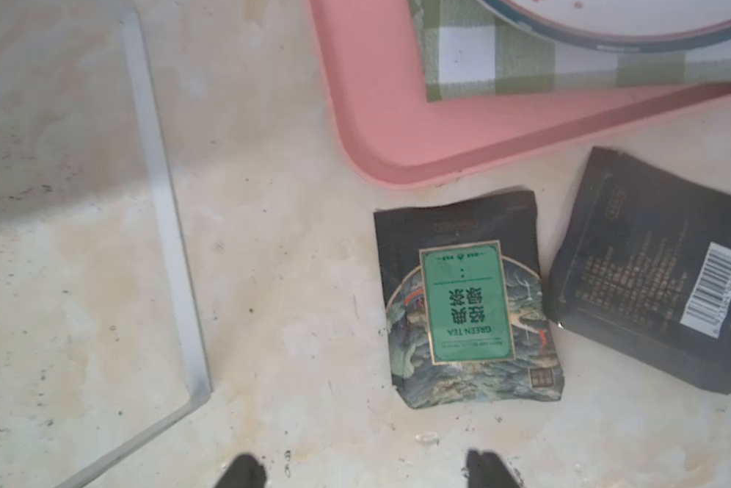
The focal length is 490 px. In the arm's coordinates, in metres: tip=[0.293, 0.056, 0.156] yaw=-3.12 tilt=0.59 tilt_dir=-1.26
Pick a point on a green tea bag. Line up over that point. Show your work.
Green tea bag: pixel (467, 301)
Where the gripper would land: (426, 331)
Offset right in the image ≈ 0.018 m
Offset up in the image ≈ 0.013 m
Image right, in the arm's axes = (cos(yaw), sin(yaw)) = (cos(-3.12), sin(-3.12)) = (-1.000, -0.022)
Image up, in the arm's axes = (-sin(yaw), cos(yaw)) = (0.022, -1.000)
Move = offset right × image right + offset up × image up = 0.018 × (-1.000, -0.022) + 0.013 × (0.022, -1.000) = (-0.018, -0.013) m
New position = tip + move = (0.293, 0.056) + (-0.018, -0.013) = (0.275, 0.043) m
Distance to move = √((-0.018)² + (-0.013)²) = 0.022 m
Already lined up (within 0.02 m)? 0.022 ≥ 0.02, so no
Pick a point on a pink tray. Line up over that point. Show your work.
Pink tray: pixel (337, 18)
Where the gripper would land: (426, 331)
Offset right in the image ≈ -0.043 m
Offset up in the image ≈ 0.141 m
Image right, in the arm's axes = (cos(yaw), sin(yaw)) = (cos(-3.12), sin(-3.12)) = (-1.000, -0.022)
Image up, in the arm's axes = (-sin(yaw), cos(yaw)) = (0.022, -1.000)
Move = offset right × image right + offset up × image up = -0.043 × (-1.000, -0.022) + 0.141 × (0.022, -1.000) = (0.046, -0.140) m
New position = tip + move = (0.293, 0.056) + (0.046, -0.140) = (0.339, -0.084) m
Distance to move = √(0.046² + (-0.140)²) = 0.147 m
Already lined up (within 0.02 m)? 0.147 ≥ 0.02, so no
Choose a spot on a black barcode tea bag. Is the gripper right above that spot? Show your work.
Black barcode tea bag: pixel (665, 270)
Where the gripper would land: (426, 331)
Offset right in the image ≈ 0.103 m
Offset up in the image ≈ 0.028 m
Image right, in the arm's axes = (cos(yaw), sin(yaw)) = (cos(-3.12), sin(-3.12)) = (-1.000, -0.022)
Image up, in the arm's axes = (-sin(yaw), cos(yaw)) = (0.022, -1.000)
Move = offset right × image right + offset up × image up = 0.103 × (-1.000, -0.022) + 0.028 × (0.022, -1.000) = (-0.102, -0.030) m
New position = tip + move = (0.293, 0.056) + (-0.102, -0.030) = (0.191, 0.026) m
Distance to move = √((-0.102)² + (-0.030)²) = 0.106 m
Lined up (within 0.02 m)? 0.106 ≥ 0.02, so no
